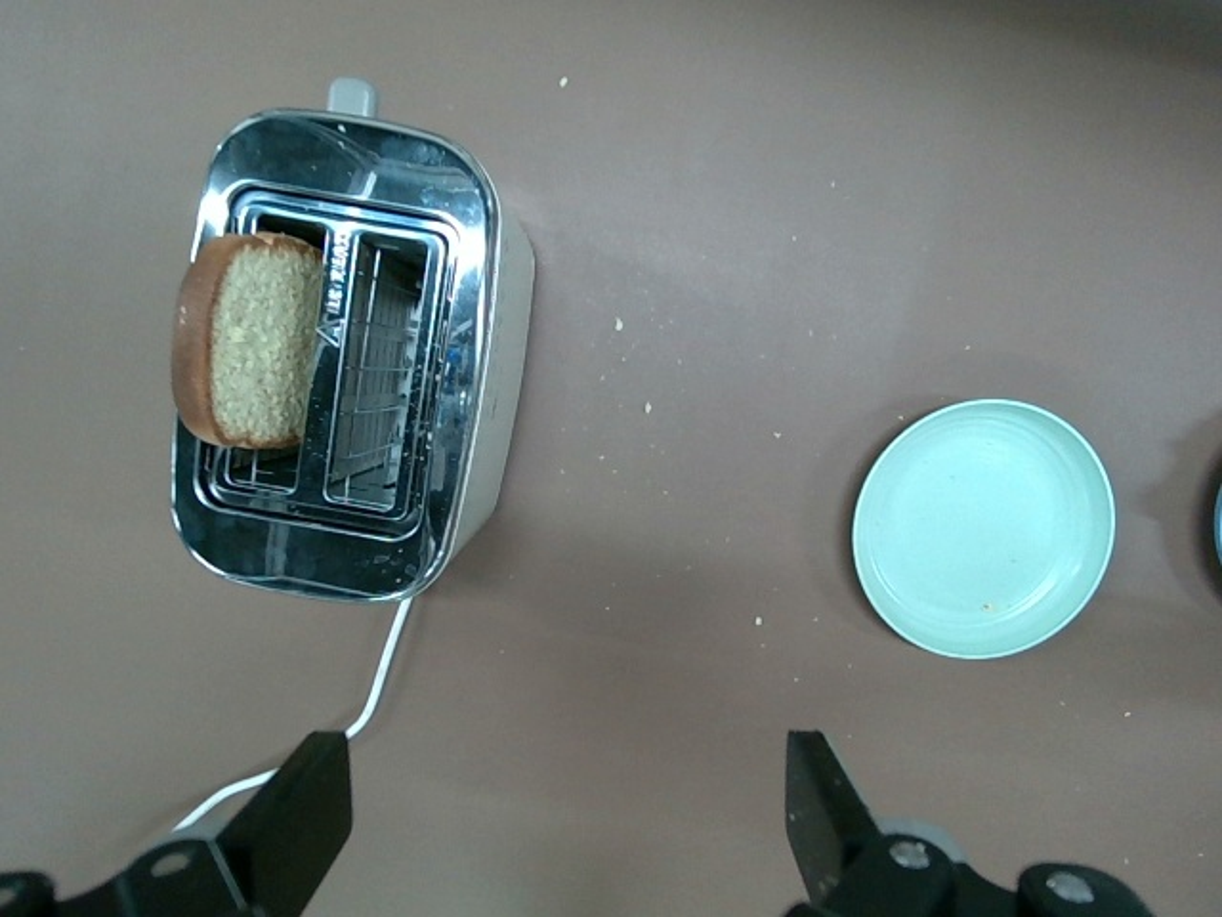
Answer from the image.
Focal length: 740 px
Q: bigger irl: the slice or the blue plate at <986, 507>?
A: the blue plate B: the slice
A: A
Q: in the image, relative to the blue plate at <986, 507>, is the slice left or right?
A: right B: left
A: B
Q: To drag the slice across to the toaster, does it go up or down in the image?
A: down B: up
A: A
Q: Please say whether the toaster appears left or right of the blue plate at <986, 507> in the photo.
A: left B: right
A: A
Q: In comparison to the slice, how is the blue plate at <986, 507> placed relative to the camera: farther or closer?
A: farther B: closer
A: A
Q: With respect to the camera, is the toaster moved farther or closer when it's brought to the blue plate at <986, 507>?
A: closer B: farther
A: B
